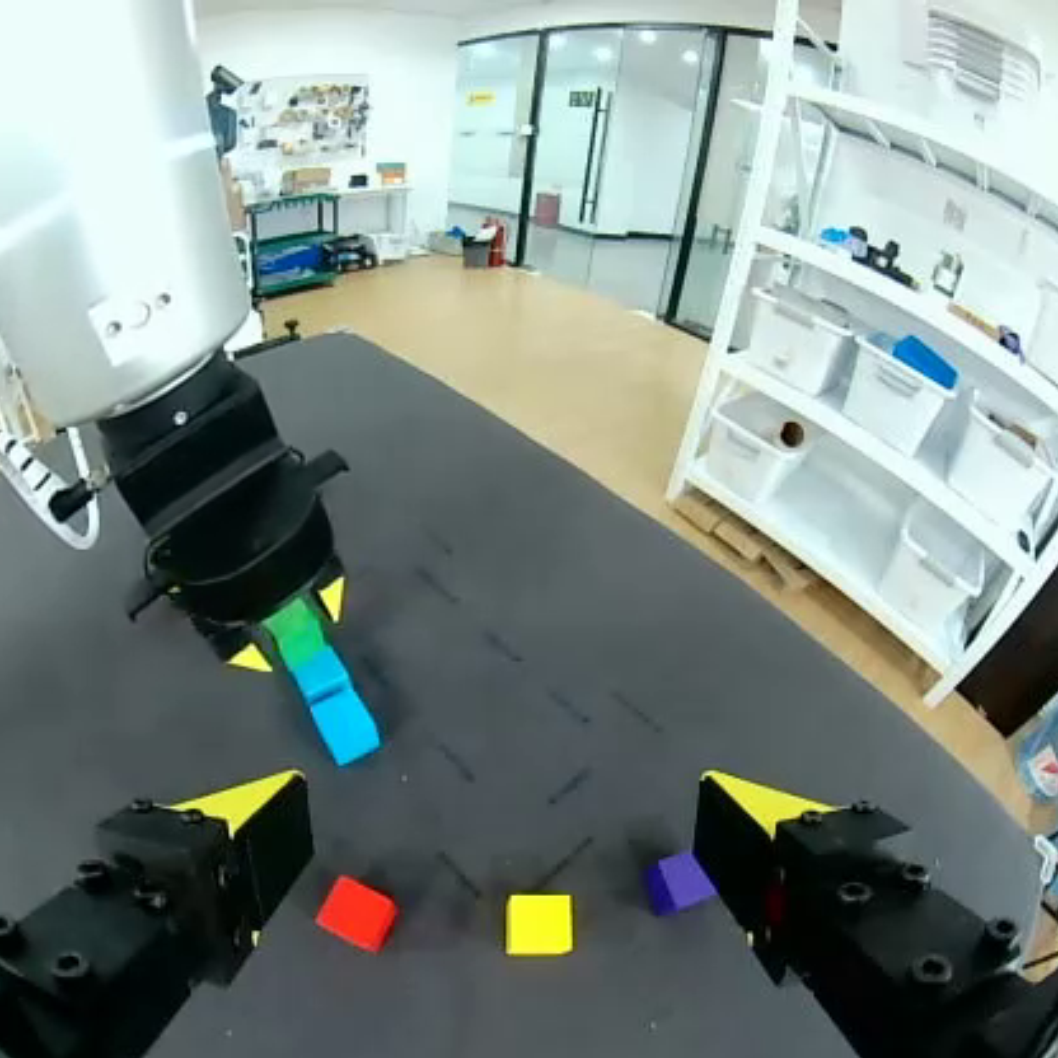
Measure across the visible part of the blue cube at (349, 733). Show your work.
True size ≈ 4.1 cm
Opposite edges: (330, 694), (361, 756)
Size in the image = sqrt((361 - 330)^2 + (756 - 694)^2) = 69 px
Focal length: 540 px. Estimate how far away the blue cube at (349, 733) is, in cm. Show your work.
Distance = focal length * true size / size in the image = 540 * 4.1 / 69 = 32.1 cm
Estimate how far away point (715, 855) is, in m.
0.098
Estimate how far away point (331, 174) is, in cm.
272.0
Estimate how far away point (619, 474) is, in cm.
182.4
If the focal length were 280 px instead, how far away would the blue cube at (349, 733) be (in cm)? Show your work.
Distance = focal length * true size / size in the image = 280 * 4.1 / 69 = 16.6 cm
